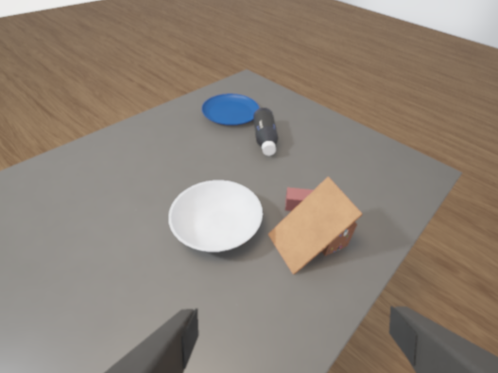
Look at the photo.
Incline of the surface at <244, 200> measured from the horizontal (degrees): 51
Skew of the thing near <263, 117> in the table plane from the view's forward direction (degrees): 4
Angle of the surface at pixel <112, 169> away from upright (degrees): 90
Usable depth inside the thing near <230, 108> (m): 0.013
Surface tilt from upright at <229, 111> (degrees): 90
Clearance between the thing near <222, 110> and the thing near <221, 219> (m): 0.241
